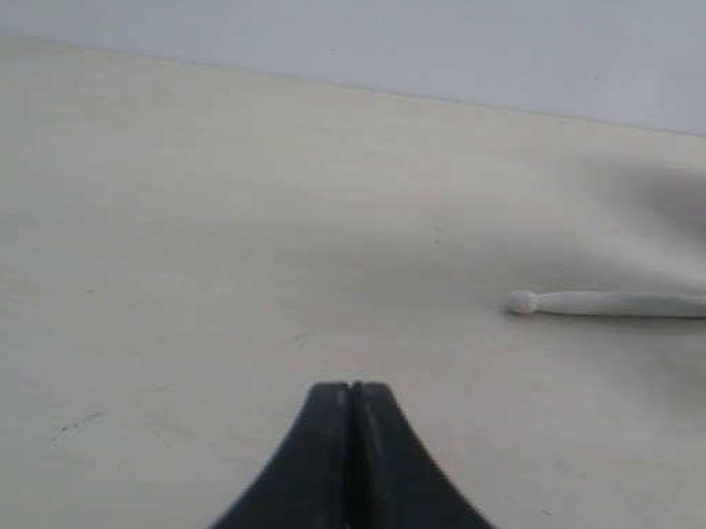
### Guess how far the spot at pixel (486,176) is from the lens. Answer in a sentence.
The spot at pixel (486,176) sits about 563mm away.

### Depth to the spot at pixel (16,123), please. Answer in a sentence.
It's roughly 517mm from the lens.

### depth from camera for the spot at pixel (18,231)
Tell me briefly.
Close to 416mm.

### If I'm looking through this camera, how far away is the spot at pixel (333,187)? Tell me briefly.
Close to 514mm.

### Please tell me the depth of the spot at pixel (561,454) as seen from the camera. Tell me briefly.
Approximately 346mm.

